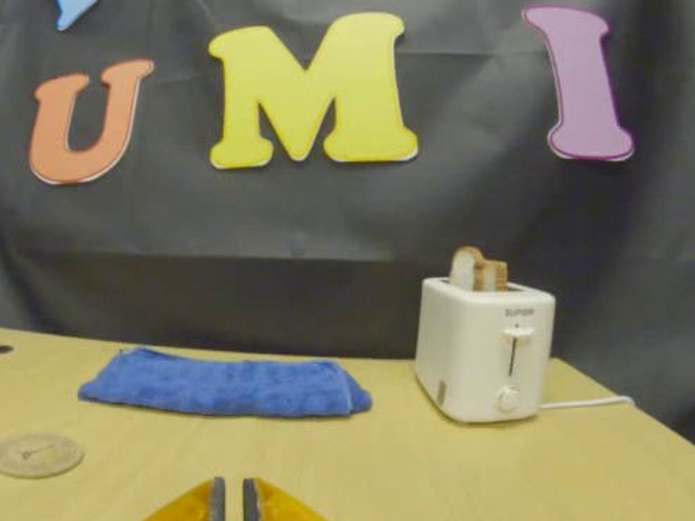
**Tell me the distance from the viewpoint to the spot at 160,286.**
732 millimetres.

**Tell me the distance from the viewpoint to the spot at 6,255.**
773 millimetres.

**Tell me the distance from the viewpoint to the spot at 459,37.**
649 millimetres.

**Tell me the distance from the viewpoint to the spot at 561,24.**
575 millimetres.

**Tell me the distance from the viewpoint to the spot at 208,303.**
725 millimetres.

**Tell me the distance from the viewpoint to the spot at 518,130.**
626 millimetres.

